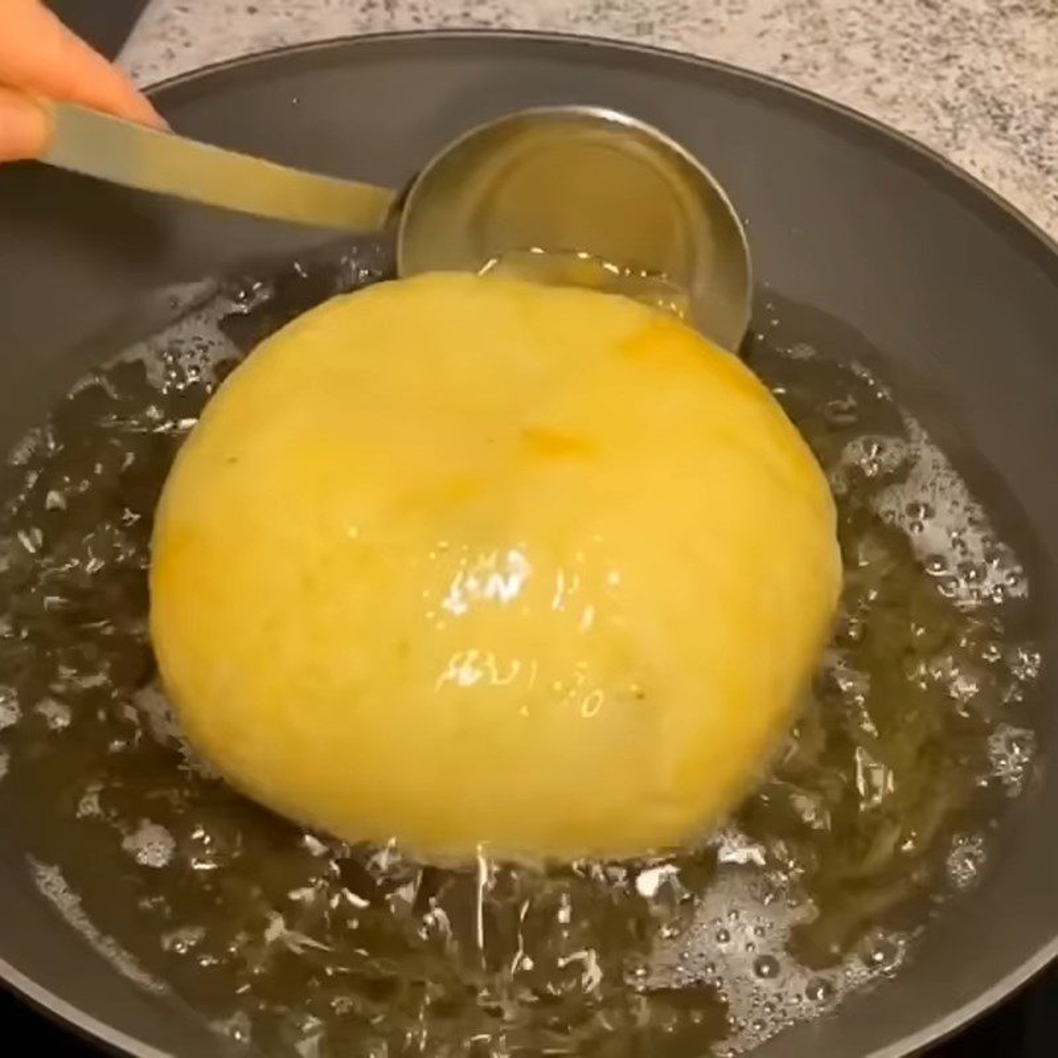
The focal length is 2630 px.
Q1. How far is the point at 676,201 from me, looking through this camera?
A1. Roughly 0.664 meters.

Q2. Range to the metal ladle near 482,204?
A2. Roughly 0.674 meters.

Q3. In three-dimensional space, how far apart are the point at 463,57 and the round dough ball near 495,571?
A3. Roughly 0.184 meters.

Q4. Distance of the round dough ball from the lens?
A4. Roughly 0.579 meters.

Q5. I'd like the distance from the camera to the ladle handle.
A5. Roughly 0.646 meters.

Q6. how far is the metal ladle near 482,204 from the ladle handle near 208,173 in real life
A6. Roughly 0.073 meters.

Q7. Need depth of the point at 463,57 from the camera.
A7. Roughly 0.703 meters.

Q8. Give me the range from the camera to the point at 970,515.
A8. Roughly 0.662 meters.

